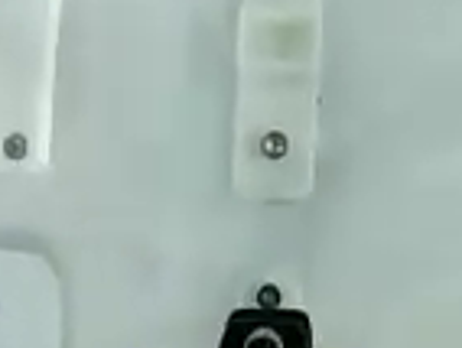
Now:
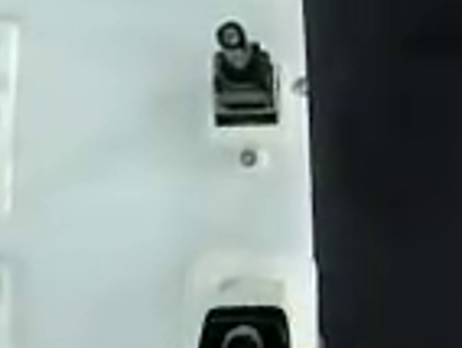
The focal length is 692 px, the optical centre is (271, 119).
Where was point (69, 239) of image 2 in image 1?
[398, 234]
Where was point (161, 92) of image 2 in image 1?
out of view
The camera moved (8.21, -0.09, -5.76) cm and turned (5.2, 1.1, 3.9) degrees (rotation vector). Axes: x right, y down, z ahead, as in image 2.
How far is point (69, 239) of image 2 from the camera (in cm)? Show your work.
Same point in image 1: (398, 234)
Lens distortion: too large to triangulate
Estimated depth ≈ 19.0 cm
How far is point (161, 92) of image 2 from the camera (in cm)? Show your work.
Same point in image 1: out of view, so can't triangulate
Estimated depth ≈ 19.8 cm
